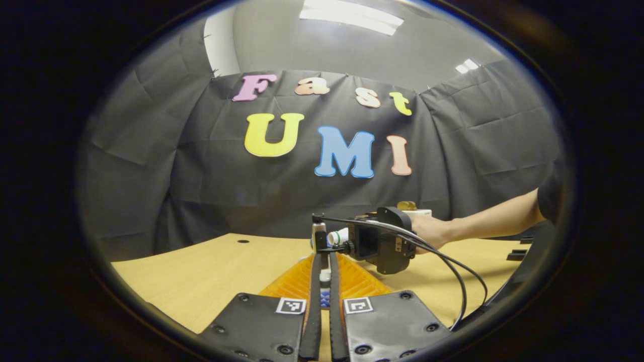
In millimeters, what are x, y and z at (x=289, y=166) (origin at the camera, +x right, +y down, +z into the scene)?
(-197, -110, 844)

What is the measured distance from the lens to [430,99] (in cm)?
98.7

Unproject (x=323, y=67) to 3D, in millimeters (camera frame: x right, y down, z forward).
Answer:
(-22, -1210, 1086)

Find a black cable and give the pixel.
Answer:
(464, 289)

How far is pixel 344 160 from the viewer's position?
89.7 centimetres

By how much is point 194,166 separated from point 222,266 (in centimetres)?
74.0

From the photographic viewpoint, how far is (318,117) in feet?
2.991

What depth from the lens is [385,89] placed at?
3.436ft

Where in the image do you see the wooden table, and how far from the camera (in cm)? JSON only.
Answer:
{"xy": [211, 271], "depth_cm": 29.0}

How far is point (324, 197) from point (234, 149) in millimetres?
603

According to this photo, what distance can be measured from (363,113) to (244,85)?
0.906 meters

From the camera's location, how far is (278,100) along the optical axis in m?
0.891

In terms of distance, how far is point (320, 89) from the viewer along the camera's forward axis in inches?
37.68

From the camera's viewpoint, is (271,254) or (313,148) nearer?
(271,254)

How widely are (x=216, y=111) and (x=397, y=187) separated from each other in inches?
52.02

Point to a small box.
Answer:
(416, 212)

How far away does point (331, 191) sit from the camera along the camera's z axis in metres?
0.867

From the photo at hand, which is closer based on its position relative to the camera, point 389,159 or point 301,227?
point 301,227

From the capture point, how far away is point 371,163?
923 mm

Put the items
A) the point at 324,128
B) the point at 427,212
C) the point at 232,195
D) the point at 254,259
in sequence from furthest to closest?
1. the point at 324,128
2. the point at 232,195
3. the point at 427,212
4. the point at 254,259
